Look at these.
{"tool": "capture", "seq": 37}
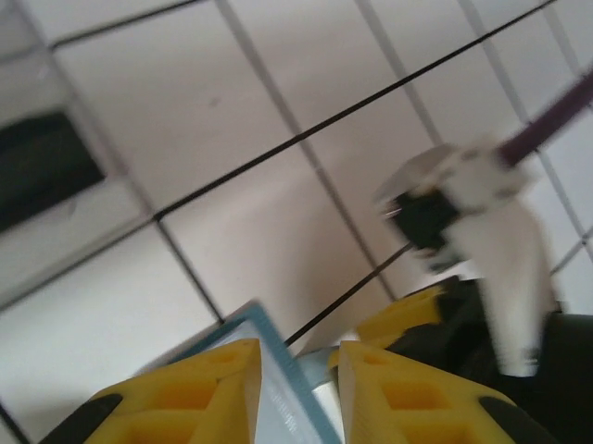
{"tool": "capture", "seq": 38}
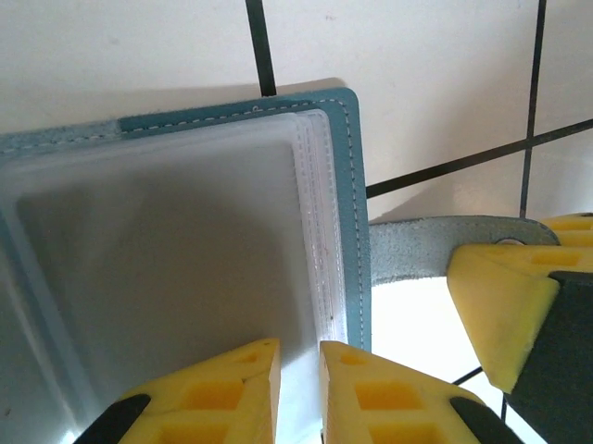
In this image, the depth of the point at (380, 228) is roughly 115 mm.
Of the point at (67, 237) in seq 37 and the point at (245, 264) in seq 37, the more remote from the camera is the point at (245, 264) in seq 37.
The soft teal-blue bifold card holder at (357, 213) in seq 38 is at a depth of 105 mm.
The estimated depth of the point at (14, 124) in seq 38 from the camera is 70 mm.
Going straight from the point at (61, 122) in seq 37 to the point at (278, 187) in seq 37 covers 117 mm.
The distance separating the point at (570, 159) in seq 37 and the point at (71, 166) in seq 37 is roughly 394 mm.
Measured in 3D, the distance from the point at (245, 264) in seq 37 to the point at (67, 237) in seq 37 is 90 mm.
